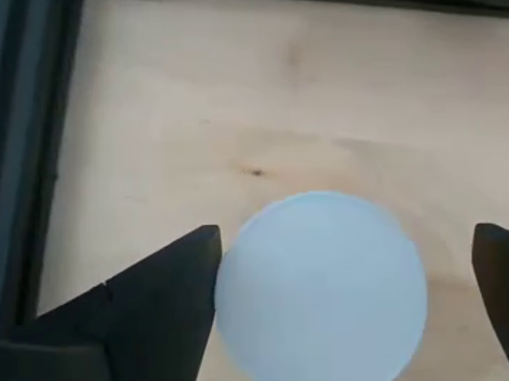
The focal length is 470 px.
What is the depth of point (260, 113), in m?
0.170
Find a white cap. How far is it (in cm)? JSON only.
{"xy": [320, 301], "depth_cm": 9.4}
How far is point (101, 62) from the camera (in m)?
0.172
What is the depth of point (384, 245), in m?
0.095
